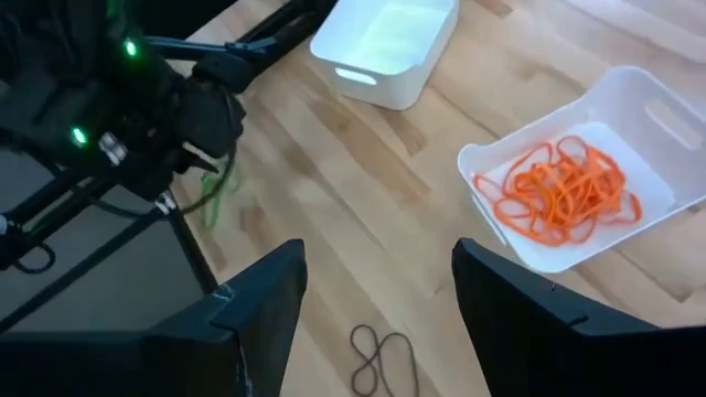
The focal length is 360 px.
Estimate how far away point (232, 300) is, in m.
0.07
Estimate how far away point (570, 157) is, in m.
0.39
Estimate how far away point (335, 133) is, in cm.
48.8
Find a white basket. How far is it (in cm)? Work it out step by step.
Pixel: (631, 117)
Edge pixels: (562, 108), (629, 236)
Apparent size = √((629 − 562)² + (236 − 108)²) = 144 px
Physical size ≈ 14.3 cm
Depth = focal length × physical size ÷ apparent size = 360 × 14.3 ÷ 144 = 35.8 cm
